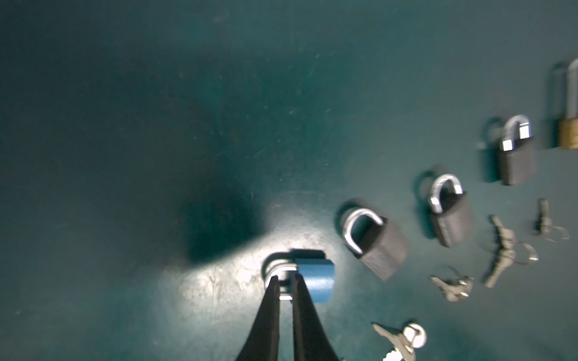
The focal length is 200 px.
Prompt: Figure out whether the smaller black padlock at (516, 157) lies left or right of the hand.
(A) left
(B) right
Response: (B) right

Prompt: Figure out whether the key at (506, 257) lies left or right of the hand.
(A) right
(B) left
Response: (A) right

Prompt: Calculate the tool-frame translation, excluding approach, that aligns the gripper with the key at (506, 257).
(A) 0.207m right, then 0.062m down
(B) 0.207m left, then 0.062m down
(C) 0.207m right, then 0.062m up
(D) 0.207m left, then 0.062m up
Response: (A) 0.207m right, then 0.062m down

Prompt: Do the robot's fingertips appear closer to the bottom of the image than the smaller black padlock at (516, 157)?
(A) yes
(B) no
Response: (A) yes

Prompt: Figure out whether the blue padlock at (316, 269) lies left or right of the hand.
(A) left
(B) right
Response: (B) right

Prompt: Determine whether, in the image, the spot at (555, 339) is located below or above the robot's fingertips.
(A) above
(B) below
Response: (B) below

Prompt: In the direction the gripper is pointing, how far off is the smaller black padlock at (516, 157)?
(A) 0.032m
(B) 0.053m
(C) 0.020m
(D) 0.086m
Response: (D) 0.086m

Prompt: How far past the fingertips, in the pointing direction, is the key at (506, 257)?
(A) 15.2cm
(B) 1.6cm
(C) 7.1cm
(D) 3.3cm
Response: (C) 7.1cm

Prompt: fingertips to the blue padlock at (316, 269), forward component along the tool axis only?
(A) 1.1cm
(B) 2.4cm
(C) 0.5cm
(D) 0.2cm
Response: (B) 2.4cm

